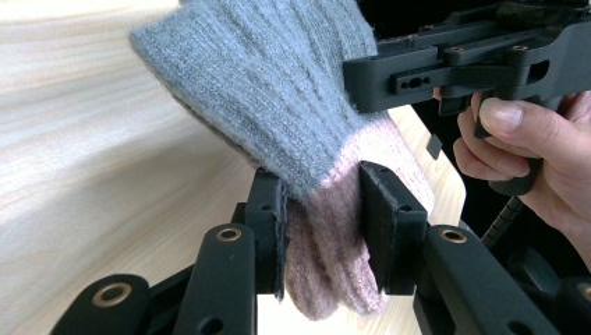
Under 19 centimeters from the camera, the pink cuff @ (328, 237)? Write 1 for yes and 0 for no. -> 1
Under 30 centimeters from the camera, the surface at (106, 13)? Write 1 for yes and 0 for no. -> 1
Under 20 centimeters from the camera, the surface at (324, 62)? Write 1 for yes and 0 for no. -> 1
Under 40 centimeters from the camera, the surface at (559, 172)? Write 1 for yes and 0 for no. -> 1
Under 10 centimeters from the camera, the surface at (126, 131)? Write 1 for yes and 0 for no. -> 0
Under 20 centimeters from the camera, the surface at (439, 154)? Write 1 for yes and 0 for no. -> 0
